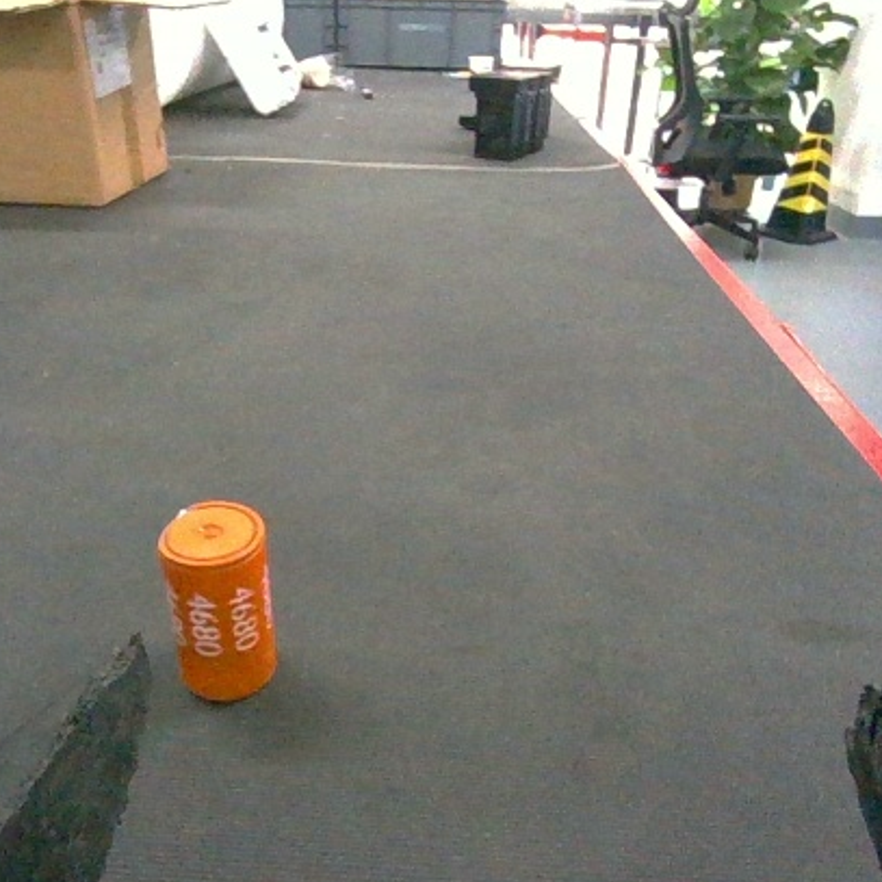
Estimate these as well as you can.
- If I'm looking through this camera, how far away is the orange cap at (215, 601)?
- The estimated depth of the orange cap at (215, 601) from the camera is 35.9 cm.
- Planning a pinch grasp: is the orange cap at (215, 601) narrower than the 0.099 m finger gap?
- Yes
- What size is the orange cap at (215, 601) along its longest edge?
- At full length, the orange cap at (215, 601) measures close to 9.2 cm.
